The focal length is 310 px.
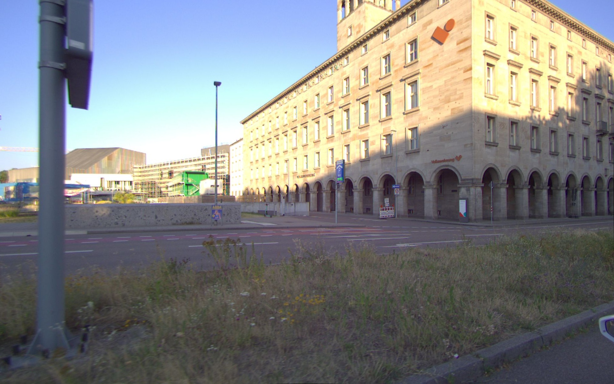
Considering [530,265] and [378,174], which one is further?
[378,174]

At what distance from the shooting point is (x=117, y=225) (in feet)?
60.9

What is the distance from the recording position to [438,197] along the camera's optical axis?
3198cm

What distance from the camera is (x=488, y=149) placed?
26596mm

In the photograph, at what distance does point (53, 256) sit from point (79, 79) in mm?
7176

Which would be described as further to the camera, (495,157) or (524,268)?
(495,157)

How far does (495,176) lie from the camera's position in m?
27.4

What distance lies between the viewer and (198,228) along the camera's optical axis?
704 inches

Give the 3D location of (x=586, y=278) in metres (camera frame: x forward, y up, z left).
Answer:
(5.39, -1.38, -4.75)

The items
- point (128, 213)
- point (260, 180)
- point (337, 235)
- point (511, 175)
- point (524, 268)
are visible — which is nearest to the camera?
point (524, 268)

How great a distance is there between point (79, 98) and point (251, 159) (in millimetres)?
67562

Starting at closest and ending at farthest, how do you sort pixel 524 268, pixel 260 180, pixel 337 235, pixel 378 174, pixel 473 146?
pixel 524 268, pixel 337 235, pixel 473 146, pixel 378 174, pixel 260 180

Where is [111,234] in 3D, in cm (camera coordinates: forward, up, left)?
(1482, -179, 930)

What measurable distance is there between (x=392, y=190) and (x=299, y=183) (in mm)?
21037

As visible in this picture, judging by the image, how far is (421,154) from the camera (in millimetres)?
29520

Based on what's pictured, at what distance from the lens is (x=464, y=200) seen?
25347 mm

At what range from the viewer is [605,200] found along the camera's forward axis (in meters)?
40.5

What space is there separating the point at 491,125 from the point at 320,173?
22882mm

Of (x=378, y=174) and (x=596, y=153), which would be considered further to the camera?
(x=596, y=153)

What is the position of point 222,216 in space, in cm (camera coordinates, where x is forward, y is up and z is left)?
(2333, -160, 648)

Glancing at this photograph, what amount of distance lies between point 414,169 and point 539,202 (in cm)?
1284

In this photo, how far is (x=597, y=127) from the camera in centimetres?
3666

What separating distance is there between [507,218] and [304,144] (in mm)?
29620
